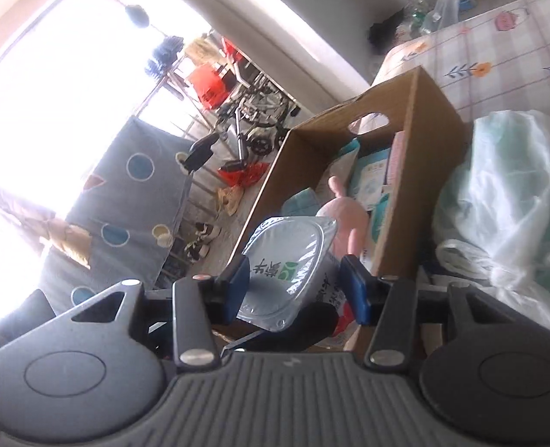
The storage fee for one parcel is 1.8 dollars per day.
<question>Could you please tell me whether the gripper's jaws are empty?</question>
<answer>No, the jaws are around a clear, shiny object.</answer>
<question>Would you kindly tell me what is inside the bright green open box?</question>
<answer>The open box is actually brown, and it holds several items, including something pink.</answer>
<question>Work out which of pixel x=369, y=282 and pixel x=212, y=198 is closer to the camera.</question>
<answer>pixel x=369, y=282</answer>
<question>Does the spot at x=538, y=218 lie beyond 10 cm of the camera? Return a boolean.</question>
<answer>True</answer>
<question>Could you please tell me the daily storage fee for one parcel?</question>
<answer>1.8 dollars</answer>
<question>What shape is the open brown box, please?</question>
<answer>Rectangular</answer>
<question>What's the camera depth reading for pixel x=430, y=107 (centimeters)?</question>
<answer>36</answer>
